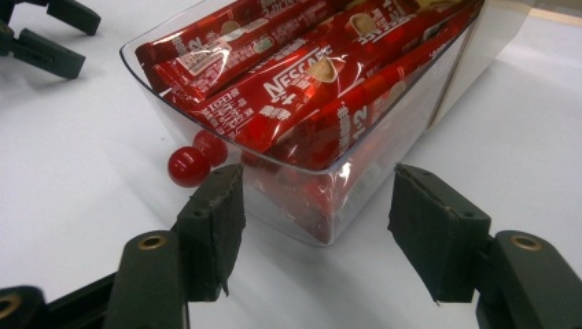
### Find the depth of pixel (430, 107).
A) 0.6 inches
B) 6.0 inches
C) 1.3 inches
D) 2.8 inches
B

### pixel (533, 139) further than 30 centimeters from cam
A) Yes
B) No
B

